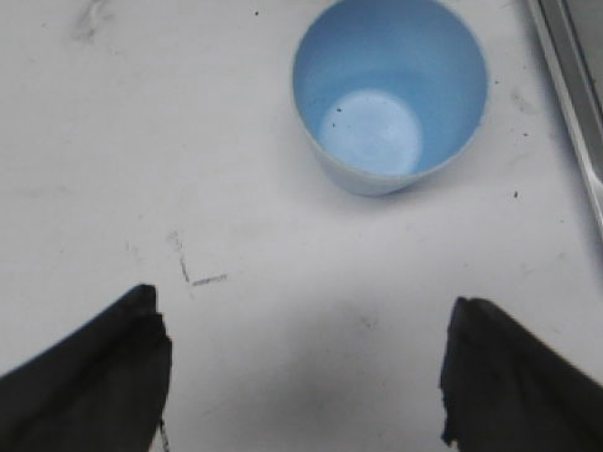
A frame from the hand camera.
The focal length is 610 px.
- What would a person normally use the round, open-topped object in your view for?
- Holding drinks.
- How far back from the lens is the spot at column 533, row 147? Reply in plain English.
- It's about 30.5cm away.
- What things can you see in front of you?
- I can see a blue cup, a scuffed whitish surface, a metallic edge and my two dark gripper fingers.
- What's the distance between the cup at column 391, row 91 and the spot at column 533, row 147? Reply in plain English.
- roughly 7.7cm
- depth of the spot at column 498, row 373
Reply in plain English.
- About 9.4cm.
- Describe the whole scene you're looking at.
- I'm looking down at a pale, scuffed surface with small dark marks and specks on it. An empty-looking light blue cup is near the top, and a grey metallic edge runs along the upper right. My two dark gripper fingers reach in from the bottom corners.
